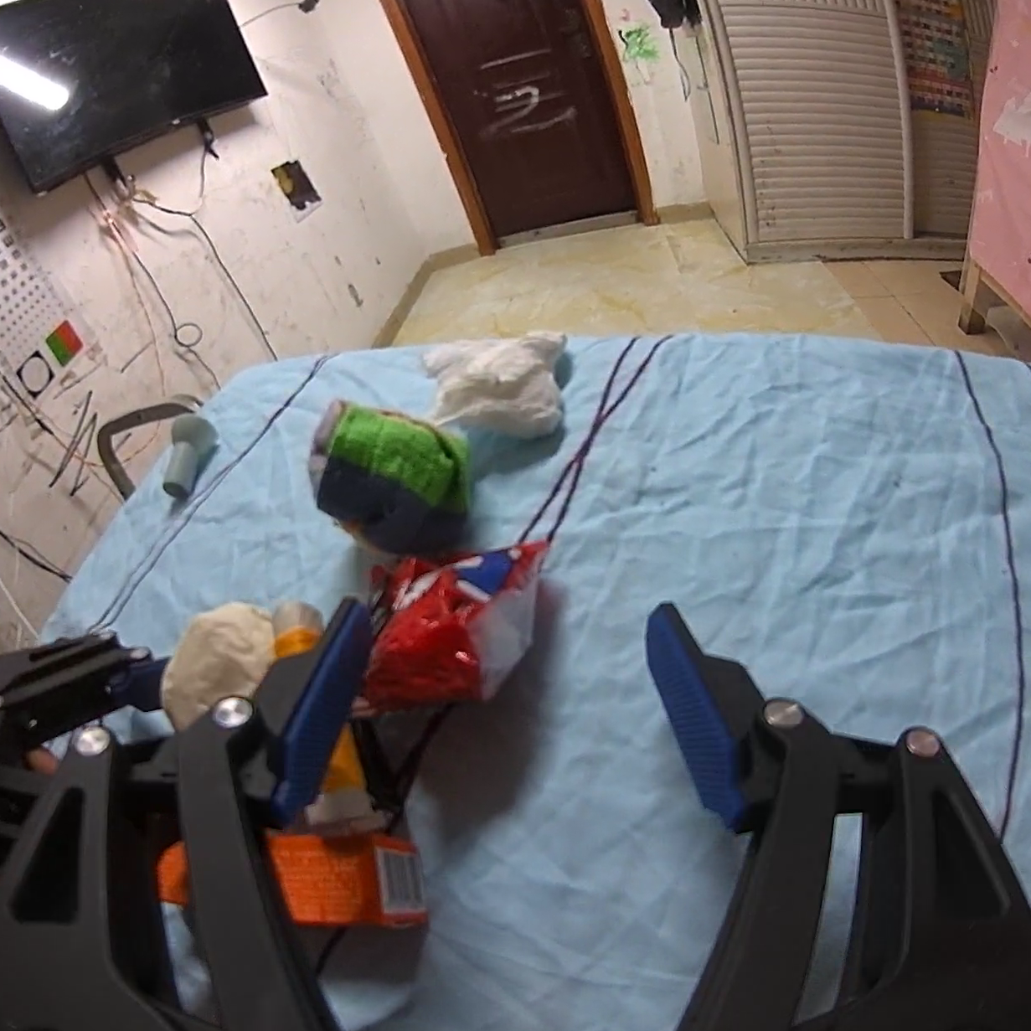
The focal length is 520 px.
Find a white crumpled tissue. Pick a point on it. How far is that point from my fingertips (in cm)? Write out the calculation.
Where the fingertips would meet: pixel (511, 630), depth ≈ 12.9 cm
White crumpled tissue: pixel (499, 384), depth ≈ 20.0 cm
Ahead = object depth - fingertip depth = 20.0 - 12.9 = 7.1 cm
Right of the fingertips ≈ -0.4 cm
Down from the fingertips ≈ -7.7 cm
Straight-line distance = √(ahead² + right² + down²) = √(7.1² + (-0.4)² + (-7.7)²) = 10.5 cm
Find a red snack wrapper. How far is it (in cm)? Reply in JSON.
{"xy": [453, 635], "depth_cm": 11.8}
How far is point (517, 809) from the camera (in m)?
0.114
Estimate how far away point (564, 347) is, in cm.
24.4
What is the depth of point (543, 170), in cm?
213.1
